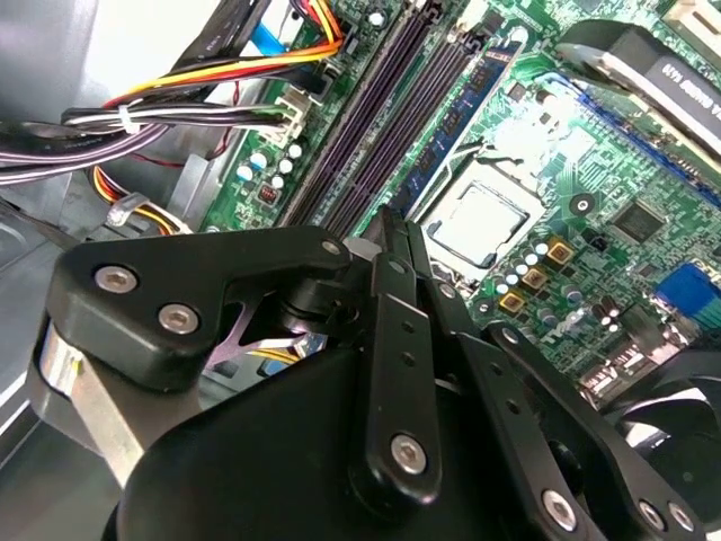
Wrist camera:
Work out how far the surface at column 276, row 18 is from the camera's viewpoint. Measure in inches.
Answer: 7.7
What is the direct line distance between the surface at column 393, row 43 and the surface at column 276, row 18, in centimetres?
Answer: 5.6
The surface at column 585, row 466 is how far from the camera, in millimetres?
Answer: 95
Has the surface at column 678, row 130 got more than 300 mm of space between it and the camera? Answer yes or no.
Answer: No
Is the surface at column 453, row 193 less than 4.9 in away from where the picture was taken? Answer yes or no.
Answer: No
